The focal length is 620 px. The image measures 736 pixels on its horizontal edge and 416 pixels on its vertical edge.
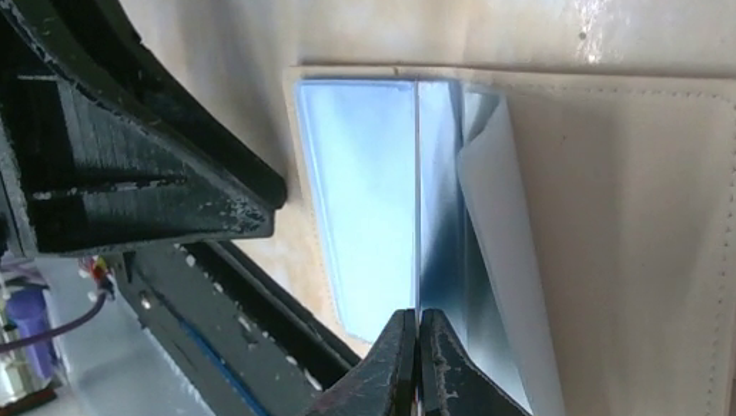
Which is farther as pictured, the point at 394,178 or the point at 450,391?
the point at 394,178

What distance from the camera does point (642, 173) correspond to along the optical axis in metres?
0.128

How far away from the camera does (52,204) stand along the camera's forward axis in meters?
0.222

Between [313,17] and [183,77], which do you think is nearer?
[313,17]

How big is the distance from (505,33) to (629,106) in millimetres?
37

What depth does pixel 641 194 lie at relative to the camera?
0.130m

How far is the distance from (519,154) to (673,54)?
0.154ft

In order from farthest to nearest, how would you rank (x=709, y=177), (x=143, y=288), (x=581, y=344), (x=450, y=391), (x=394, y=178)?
(x=143, y=288), (x=394, y=178), (x=581, y=344), (x=709, y=177), (x=450, y=391)

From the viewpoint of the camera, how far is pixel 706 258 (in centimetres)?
12.2

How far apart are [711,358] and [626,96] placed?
61 millimetres

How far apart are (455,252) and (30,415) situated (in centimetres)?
94.2

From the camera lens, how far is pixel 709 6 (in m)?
0.109

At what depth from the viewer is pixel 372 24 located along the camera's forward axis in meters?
0.187

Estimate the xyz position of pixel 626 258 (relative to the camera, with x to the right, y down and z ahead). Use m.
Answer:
(0.061, 0.012, 0.138)

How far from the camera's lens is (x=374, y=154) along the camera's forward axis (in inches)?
7.60

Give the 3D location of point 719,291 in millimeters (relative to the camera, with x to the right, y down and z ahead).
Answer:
(74, 17, 121)

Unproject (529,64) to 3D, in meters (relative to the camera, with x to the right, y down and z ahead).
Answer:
(0.039, -0.034, 0.145)

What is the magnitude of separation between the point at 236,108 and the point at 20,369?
1299 millimetres

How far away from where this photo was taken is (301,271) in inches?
10.66

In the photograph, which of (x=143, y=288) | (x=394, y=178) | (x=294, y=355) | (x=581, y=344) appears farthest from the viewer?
(x=143, y=288)

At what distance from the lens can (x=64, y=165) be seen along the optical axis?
22.1cm

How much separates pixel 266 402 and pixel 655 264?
0.268 metres

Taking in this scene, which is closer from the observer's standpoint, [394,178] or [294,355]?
[394,178]
